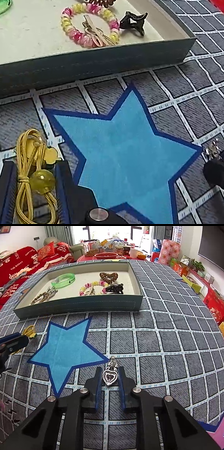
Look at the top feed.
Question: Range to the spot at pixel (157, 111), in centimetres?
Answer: Approx. 21 cm.

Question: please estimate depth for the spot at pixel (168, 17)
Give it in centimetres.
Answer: Approx. 26 cm.

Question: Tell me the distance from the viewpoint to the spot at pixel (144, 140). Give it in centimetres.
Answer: Approx. 19 cm.

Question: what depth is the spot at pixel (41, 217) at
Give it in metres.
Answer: Approx. 0.13 m.

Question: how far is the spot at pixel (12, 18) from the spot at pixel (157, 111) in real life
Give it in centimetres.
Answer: Approx. 17 cm.

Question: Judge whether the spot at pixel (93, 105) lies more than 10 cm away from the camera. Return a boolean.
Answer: True

